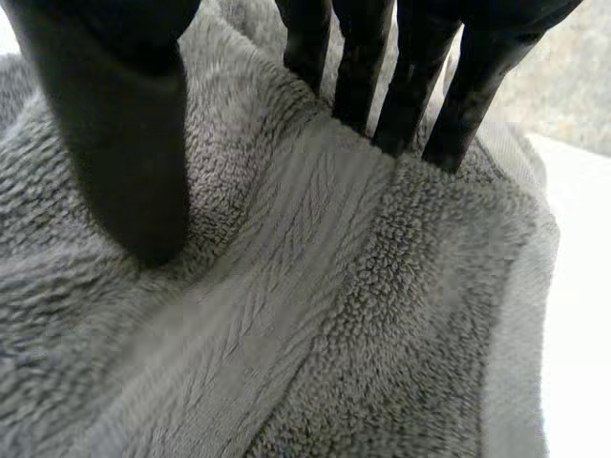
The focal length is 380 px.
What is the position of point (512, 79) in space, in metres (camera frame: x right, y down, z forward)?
(0.316, -0.220, 0.561)

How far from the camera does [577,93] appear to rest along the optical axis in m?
0.504

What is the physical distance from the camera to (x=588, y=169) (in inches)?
17.17

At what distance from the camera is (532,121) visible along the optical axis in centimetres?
55.2

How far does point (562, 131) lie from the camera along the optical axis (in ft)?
1.719

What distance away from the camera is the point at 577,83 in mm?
502

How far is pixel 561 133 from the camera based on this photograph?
52.5 centimetres

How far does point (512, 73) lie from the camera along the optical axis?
56.0cm

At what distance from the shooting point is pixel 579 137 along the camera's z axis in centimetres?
51.0

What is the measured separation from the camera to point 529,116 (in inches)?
21.77
